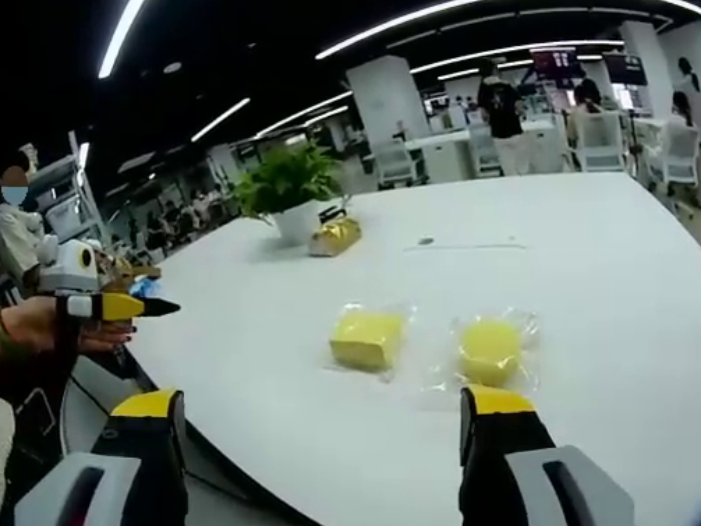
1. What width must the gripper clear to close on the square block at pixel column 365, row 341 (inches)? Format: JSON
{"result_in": 3.7}
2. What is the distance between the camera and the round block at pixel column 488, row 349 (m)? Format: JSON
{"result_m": 0.274}
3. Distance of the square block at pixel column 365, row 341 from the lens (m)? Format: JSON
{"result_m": 0.365}
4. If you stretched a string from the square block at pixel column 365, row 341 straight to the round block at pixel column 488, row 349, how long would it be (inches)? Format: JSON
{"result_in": 6.1}
